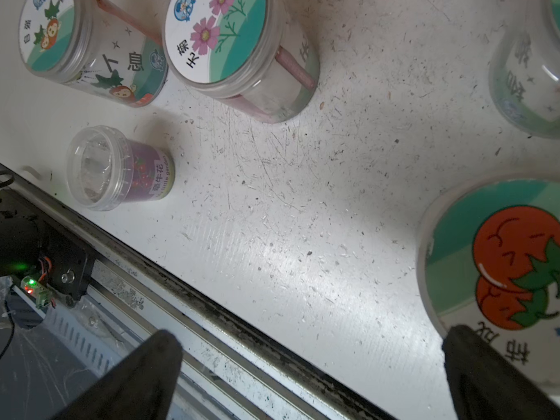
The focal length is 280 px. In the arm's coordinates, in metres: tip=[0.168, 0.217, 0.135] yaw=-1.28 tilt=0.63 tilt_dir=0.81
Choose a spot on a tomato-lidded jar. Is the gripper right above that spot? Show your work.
Tomato-lidded jar: pixel (536, 281)
Spot straight below the gripper: (363, 270)
Offset right in the picture ≈ 0.081 m
Offset up in the picture ≈ 0.017 m (as if seen from straight overhead; perspective puts the point's pixel below the landing spot)
Picture right, in the arm's axes = (cos(yaw), sin(yaw)) = (cos(-1.28), sin(-1.28)) = (0.287, -0.958)
Picture up, in the arm's axes = (-sin(yaw), cos(yaw)) = (0.958, 0.287)
Move = offset right × picture right + offset up × picture up = 0.081 × (0.287, -0.958) + 0.017 × (0.958, 0.287) = (0.040, -0.073) m
New position = tip + move = (0.168, 0.217) + (0.040, -0.073) = (0.208, 0.144) m
Length of the move = √(0.040² + (-0.073)²) = 0.083 m
Lined up (within 0.02 m)? 0.083 ≥ 0.02, so no
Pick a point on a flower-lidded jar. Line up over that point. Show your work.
Flower-lidded jar: pixel (217, 22)
Spot straight below the gripper: (363, 270)
Offset right in the picture ≈ -0.074 m
Offset up in the picture ≈ 0.151 m
Picture right, in the arm's axes = (cos(yaw), sin(yaw)) = (cos(-1.28), sin(-1.28)) = (0.287, -0.958)
Picture up, in the arm's axes = (-sin(yaw), cos(yaw)) = (0.958, 0.287)
Move = offset right × picture right + offset up × picture up = -0.074 × (0.287, -0.958) + 0.151 × (0.958, 0.287) = (0.123, 0.114) m
New position = tip + move = (0.168, 0.217) + (0.123, 0.114) = (0.291, 0.331) m
Length of the move = √(0.123² + 0.114²) = 0.168 m
Lined up to begin with (within 0.02 m)? 0.168 ≥ 0.02, so no
